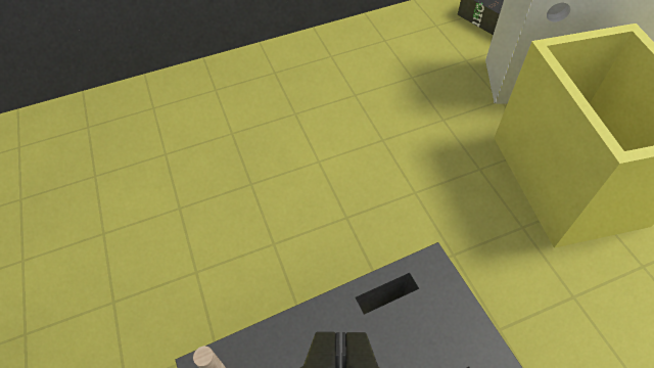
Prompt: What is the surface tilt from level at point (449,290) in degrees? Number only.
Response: 0

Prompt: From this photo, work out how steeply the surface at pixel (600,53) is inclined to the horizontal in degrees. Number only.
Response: 90

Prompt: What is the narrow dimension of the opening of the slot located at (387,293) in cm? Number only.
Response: 1.0

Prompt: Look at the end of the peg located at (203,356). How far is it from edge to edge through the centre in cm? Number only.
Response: 0.8

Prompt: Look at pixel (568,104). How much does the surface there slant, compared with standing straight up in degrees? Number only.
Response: 0

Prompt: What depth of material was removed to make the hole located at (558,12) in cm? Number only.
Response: 0.8

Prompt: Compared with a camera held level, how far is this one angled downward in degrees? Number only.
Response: 55

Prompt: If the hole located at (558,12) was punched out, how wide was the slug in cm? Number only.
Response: 1.4

